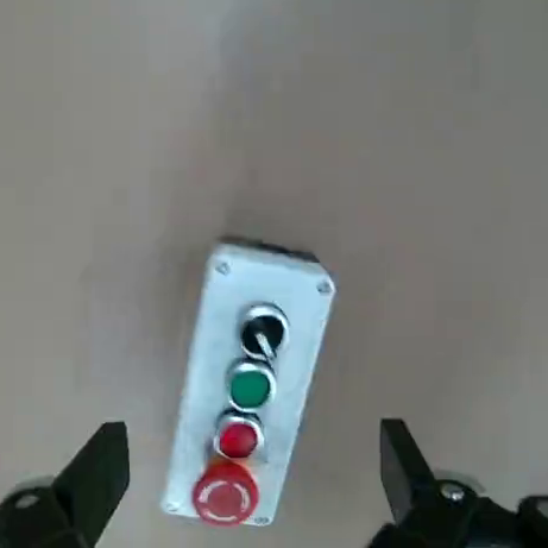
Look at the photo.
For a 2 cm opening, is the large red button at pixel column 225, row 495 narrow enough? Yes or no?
no

